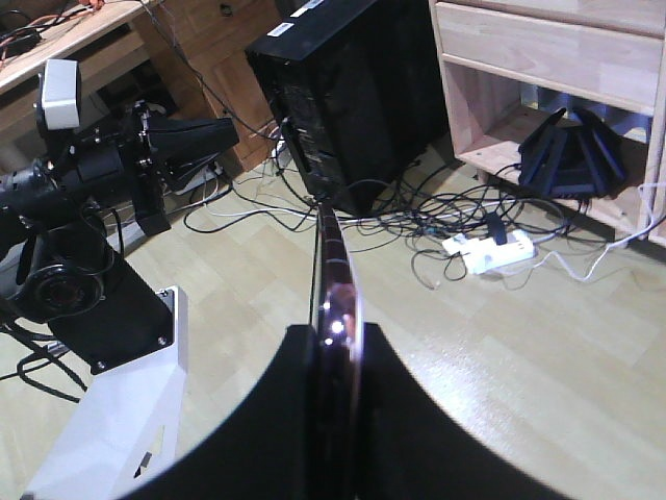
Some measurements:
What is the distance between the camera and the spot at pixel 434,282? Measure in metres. 1.47 m
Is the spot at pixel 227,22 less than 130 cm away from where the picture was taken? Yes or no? no
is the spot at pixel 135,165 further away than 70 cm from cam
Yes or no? no
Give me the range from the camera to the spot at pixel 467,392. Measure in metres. 1.22 m
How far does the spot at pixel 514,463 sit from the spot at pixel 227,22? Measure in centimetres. 162 cm
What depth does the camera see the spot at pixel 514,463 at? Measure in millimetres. 1078 mm
